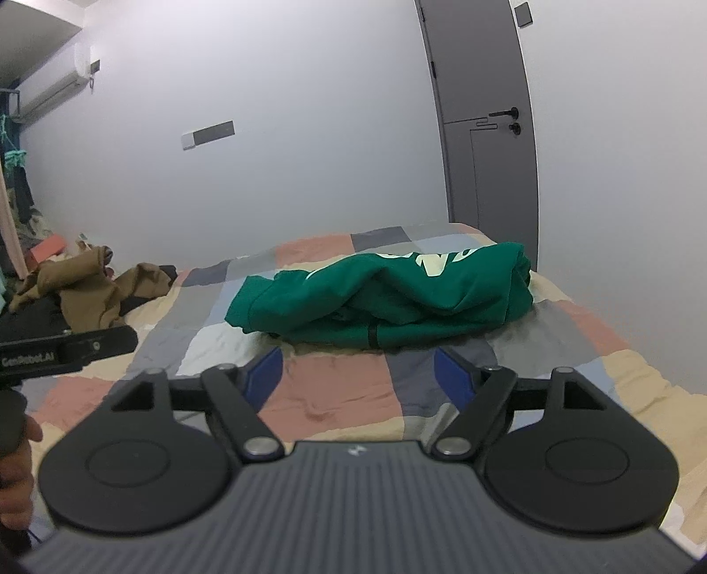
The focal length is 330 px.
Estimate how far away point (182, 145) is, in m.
1.75
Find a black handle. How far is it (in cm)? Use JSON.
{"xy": [511, 112], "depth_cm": 115.6}
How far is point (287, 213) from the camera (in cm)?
199.8
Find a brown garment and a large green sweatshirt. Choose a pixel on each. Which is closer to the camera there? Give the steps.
Brown garment: at (89, 296), depth ≈ 68.0 cm
Large green sweatshirt: at (369, 300), depth ≈ 46.5 cm
Depths: 46.5 < 68.0
Closer to the camera: large green sweatshirt
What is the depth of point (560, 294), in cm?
47.4
